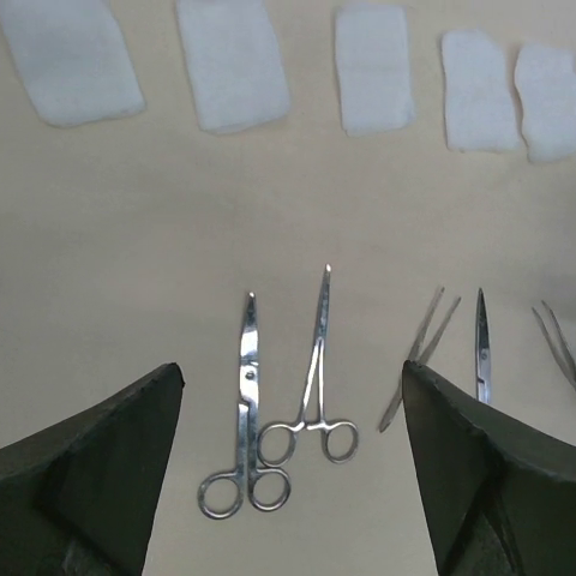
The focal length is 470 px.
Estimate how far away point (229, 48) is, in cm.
24.6
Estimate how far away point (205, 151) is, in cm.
24.9
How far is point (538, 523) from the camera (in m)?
0.064
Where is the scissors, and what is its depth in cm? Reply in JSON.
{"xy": [247, 471], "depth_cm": 27.9}
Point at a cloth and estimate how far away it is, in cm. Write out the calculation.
Position in the image: (66, 42)
Edges: (18, 73), (122, 38)
Span in the image = sqrt((122 - 18)^2 + (73 - 38)^2) = 110 px
True span: about 5.1 cm
Distance = focal length * true span / span in the image = 470 * 5.1 / 110 = 21.8 cm
